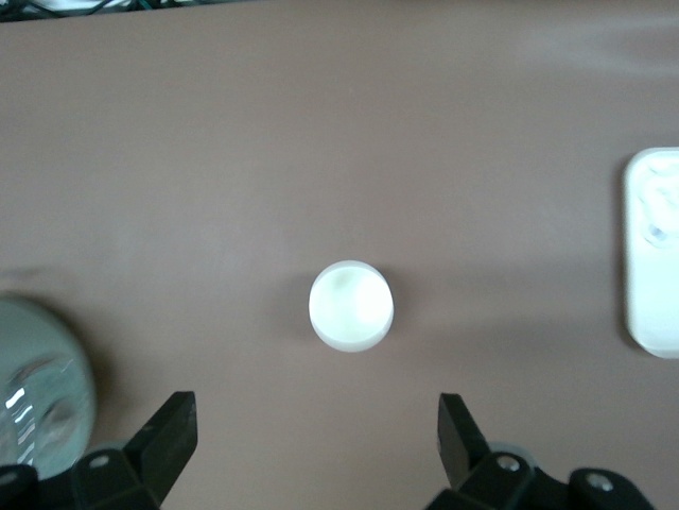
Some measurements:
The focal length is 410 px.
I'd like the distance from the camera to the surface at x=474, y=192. 18.1 inches.
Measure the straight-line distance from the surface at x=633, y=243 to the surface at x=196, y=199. 19.3 inches.
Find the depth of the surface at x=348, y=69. 18.3 inches.
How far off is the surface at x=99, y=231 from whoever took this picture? 18.5 inches.
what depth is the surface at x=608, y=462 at 17.7 inches.
